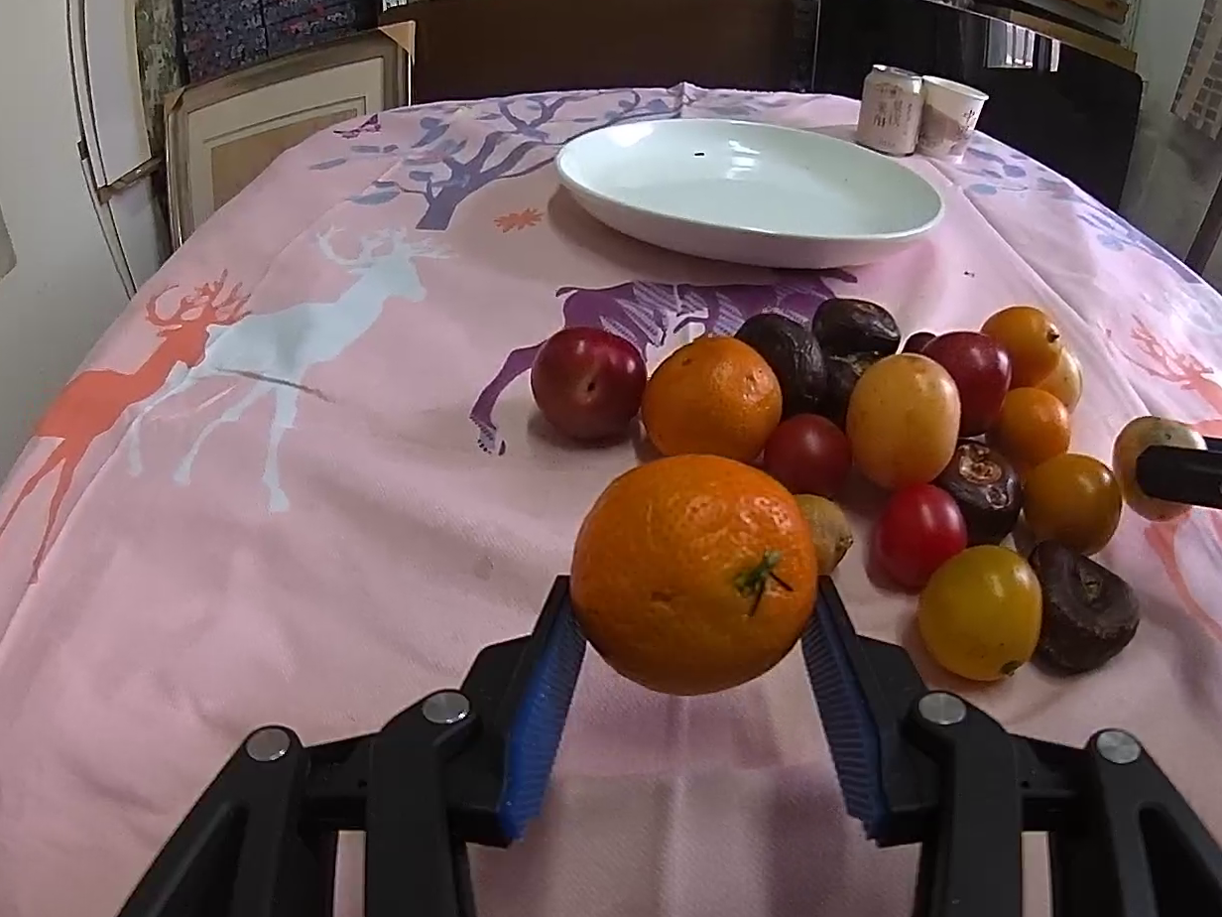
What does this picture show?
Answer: A black gripper holds an orange citrus fruit over a table with a pink patterned cloth, a pile of assorted produce, a pale plate, a can and a cup.
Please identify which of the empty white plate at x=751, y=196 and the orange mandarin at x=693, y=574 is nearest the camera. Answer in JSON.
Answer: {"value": "orange mandarin"}
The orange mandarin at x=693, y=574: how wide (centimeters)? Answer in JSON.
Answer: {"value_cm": 4.3}
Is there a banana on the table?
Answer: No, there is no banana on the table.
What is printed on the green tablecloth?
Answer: The tablecloth is pink, printed with deer and trees.
